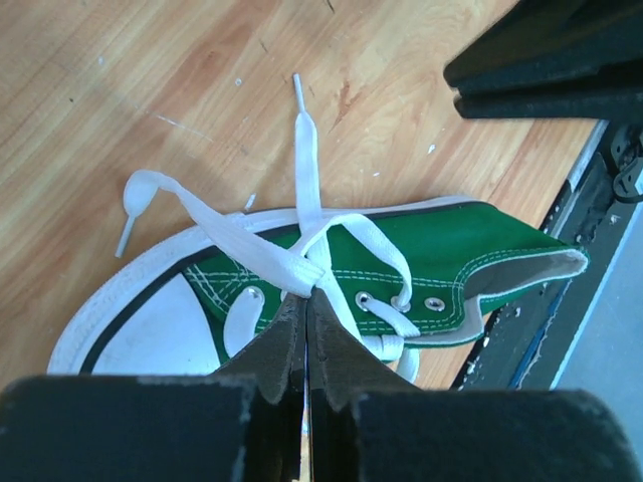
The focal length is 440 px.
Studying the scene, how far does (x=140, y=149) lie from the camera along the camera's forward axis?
0.575ft

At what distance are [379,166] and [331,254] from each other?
79 mm

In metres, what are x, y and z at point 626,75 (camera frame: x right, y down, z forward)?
(0.083, -0.045, 0.119)

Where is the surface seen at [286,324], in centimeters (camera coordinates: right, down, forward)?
(-0.9, 2.1, 10.8)

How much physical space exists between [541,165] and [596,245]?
0.414 ft

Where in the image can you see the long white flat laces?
[309, 151]

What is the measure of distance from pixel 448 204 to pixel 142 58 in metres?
0.172

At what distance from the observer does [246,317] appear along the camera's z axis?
0.163 metres

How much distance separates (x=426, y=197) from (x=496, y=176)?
7.2 centimetres

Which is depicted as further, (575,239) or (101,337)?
(575,239)

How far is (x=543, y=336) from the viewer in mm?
377

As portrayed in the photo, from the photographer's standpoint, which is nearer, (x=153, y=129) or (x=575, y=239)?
(x=153, y=129)

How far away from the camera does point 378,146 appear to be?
24.6cm

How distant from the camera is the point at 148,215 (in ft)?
0.592

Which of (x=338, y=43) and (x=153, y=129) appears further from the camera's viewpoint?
(x=338, y=43)

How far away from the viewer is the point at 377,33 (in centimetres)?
23.4

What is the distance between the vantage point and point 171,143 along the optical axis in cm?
18.2

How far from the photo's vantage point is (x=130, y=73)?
169 mm
